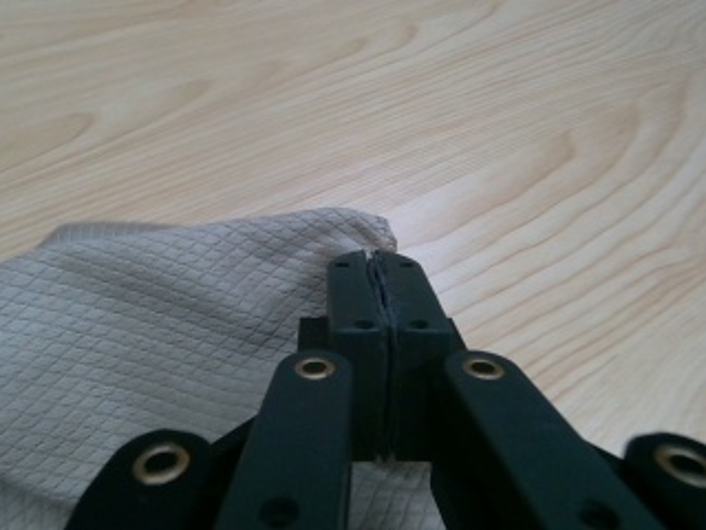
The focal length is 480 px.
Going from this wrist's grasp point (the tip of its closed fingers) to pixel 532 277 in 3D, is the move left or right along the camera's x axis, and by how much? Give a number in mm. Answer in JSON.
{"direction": "right", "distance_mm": 62}

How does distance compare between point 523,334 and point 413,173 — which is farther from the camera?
point 413,173

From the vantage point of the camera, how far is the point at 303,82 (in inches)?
8.42

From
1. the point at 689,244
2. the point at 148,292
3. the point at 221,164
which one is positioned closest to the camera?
the point at 148,292

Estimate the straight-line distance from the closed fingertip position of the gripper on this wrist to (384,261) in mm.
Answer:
12

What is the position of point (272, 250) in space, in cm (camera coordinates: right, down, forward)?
(-2.6, -0.5, 15.3)

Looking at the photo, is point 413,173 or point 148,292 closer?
point 148,292

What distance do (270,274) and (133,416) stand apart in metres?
0.056

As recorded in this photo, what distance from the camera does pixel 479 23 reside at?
269 mm

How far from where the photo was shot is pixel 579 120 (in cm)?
23.4

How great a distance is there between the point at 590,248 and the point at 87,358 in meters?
0.175

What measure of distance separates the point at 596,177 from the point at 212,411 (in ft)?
0.602

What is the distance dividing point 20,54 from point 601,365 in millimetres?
254

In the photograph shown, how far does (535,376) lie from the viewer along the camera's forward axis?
154 millimetres

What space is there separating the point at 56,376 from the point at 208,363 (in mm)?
37

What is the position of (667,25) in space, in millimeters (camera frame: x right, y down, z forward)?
(192, -147, 305)

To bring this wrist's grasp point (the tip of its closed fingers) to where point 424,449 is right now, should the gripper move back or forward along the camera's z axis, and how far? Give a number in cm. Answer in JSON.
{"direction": "back", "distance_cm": 3.1}

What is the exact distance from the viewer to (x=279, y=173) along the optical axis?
0.181 metres

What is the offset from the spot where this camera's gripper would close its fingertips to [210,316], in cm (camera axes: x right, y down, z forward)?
(-4.3, 0.7, 2.2)

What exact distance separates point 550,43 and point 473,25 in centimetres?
4.4

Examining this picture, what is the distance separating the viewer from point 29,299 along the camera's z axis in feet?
0.399

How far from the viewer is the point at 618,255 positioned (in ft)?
0.620

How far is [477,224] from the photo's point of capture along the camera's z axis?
186 mm

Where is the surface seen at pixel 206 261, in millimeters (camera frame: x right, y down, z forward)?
(-44, -1, 140)

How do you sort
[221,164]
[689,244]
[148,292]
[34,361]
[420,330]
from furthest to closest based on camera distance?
[689,244], [221,164], [148,292], [34,361], [420,330]

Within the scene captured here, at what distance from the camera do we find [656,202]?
21.1 cm

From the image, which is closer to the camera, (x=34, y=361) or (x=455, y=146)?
(x=34, y=361)
